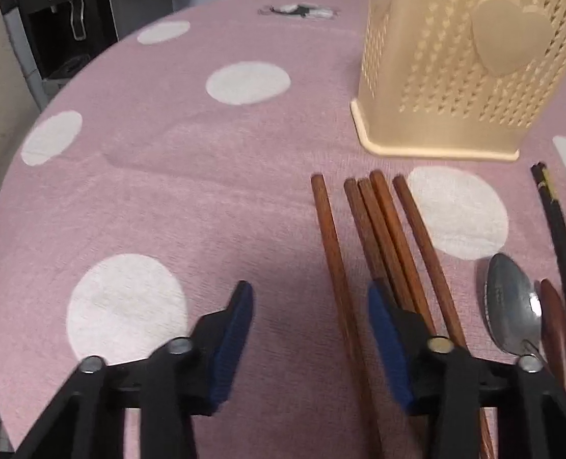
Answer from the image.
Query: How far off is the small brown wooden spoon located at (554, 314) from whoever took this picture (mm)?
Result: 114 millimeters
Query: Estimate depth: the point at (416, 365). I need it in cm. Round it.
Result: 7 centimeters
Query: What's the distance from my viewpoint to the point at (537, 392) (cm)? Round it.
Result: 5 centimeters
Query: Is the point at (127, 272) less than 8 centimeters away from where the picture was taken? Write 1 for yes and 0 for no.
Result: 0
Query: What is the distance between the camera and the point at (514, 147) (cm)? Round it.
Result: 18 centimeters
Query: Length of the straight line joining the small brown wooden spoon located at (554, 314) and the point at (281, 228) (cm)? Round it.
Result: 16 centimeters
